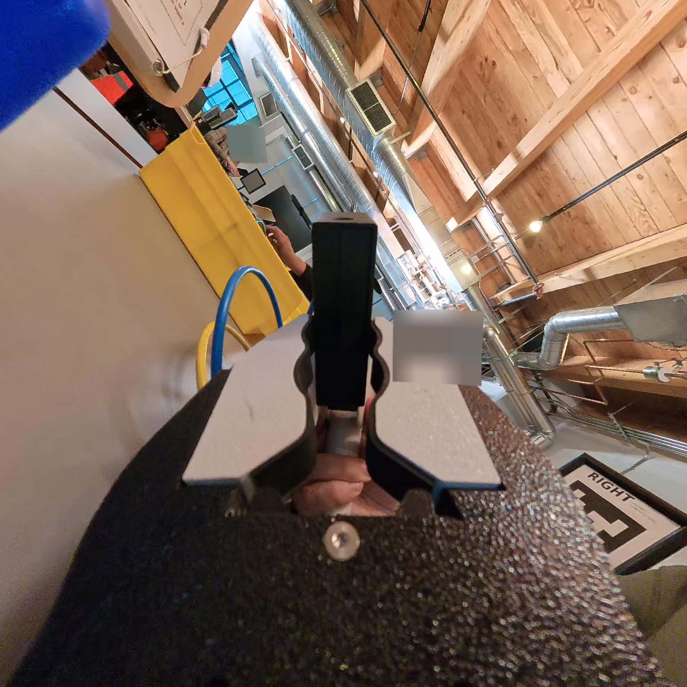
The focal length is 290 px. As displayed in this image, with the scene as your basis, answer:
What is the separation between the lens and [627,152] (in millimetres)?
2194

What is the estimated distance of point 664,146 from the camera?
6.292 feet

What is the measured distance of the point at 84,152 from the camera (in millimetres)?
275

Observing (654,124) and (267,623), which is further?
(654,124)

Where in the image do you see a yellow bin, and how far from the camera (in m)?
(208, 223), 0.397 m

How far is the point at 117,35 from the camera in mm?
250

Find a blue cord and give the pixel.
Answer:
(223, 316)

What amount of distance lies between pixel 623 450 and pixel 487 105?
388.5 cm

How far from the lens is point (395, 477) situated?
0.070 m

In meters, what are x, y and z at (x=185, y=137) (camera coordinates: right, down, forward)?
(-0.212, -0.277, 0.387)

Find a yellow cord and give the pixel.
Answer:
(202,353)

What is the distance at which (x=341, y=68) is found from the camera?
142.00 inches

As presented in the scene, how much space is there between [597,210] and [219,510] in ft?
12.060

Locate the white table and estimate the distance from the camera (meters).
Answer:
(74, 297), 0.155 meters

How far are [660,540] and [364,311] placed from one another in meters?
0.811

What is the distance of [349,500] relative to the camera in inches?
7.37

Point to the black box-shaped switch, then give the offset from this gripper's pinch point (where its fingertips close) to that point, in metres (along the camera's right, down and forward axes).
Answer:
(342,293), offset (0.000, -0.009, -0.029)

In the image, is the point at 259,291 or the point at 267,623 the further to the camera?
the point at 259,291

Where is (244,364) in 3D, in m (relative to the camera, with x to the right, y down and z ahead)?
(-0.033, 0.007, 0.095)

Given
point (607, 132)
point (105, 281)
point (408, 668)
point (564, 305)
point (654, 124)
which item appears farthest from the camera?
point (564, 305)

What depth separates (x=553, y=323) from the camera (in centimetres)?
276.7

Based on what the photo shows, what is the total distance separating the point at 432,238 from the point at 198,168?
381.1 cm
